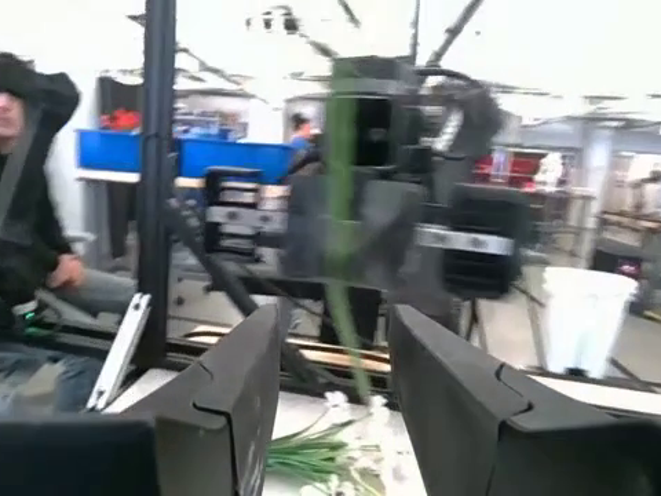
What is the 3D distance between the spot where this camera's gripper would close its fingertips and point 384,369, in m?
0.570

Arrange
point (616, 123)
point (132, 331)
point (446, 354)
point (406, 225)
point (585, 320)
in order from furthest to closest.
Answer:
point (616, 123), point (585, 320), point (132, 331), point (406, 225), point (446, 354)

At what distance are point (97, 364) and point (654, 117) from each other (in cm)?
513.6

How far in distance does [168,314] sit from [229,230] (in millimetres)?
383

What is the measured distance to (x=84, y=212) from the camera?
243.9 centimetres

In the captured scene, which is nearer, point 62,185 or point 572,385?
point 572,385

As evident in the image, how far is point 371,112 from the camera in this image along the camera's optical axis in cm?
26.0

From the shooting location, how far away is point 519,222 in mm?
246

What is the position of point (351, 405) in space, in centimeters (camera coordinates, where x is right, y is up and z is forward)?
(2.6, -19.9, 56.3)

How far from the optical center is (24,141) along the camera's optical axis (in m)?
0.621

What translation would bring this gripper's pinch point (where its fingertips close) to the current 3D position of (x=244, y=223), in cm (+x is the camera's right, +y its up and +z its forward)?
(-5.5, 3.4, 16.1)

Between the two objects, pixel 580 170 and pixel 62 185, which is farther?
pixel 580 170

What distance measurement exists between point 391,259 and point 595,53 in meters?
4.909

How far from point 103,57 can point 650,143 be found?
5.010 m

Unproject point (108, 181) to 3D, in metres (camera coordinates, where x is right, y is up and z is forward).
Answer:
(-1.163, 0.350, 2.227)

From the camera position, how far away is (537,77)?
4.320 metres

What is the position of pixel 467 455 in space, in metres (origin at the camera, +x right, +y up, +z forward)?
(0.021, -0.031, 0.069)

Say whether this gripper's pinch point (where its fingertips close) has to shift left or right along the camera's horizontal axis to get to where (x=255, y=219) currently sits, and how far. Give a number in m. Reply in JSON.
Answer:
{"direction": "left", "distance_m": 0.048}

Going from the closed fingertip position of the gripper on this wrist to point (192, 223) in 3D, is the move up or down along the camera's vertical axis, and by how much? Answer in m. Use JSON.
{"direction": "up", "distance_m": 0.050}

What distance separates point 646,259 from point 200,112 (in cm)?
434.6

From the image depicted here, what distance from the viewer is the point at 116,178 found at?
2.201 m

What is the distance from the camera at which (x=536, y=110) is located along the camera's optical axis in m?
4.503

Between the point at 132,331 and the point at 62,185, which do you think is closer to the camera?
the point at 132,331

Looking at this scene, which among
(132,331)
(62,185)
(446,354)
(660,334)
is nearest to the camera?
(446,354)

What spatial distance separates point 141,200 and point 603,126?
16.146ft

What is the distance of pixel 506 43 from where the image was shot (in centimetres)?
431.1

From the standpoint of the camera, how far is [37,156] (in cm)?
63.6
